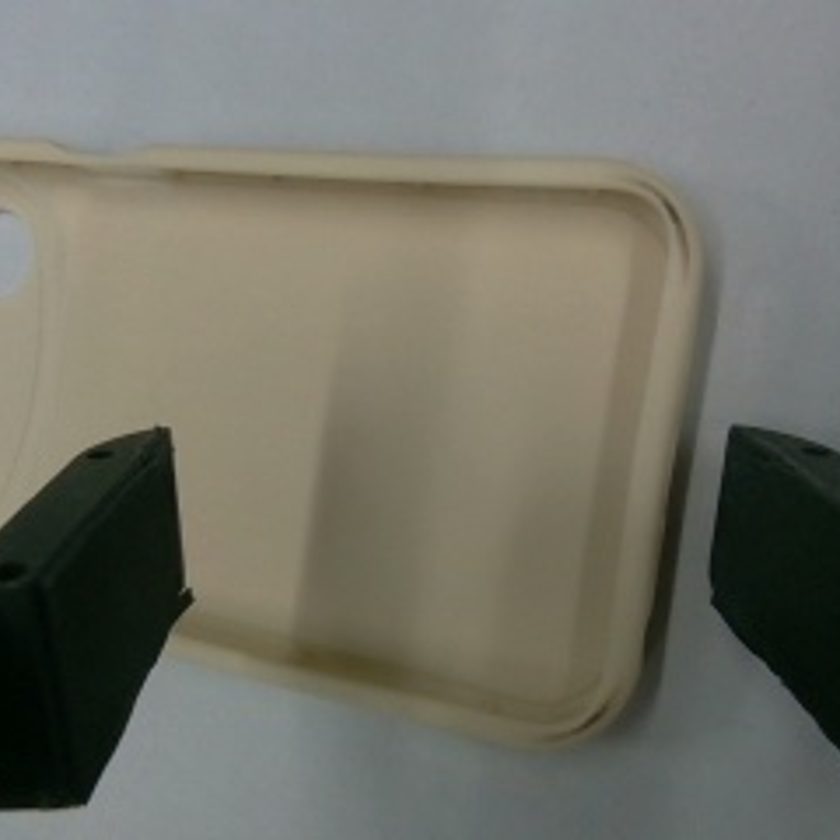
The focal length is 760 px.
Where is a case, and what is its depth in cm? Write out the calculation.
Position in the image: (348, 421)
Opposite edges: (225, 660), (264, 154)
Apparent size = √((264 − 225)² + (660 − 154)²) = 508 px
Physical size ≈ 8.8 cm
Depth = focal length × physical size ÷ apparent size = 760 × 8.8 ÷ 508 = 13.2 cm
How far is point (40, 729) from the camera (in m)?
0.065
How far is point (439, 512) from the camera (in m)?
0.122
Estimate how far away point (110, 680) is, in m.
0.074
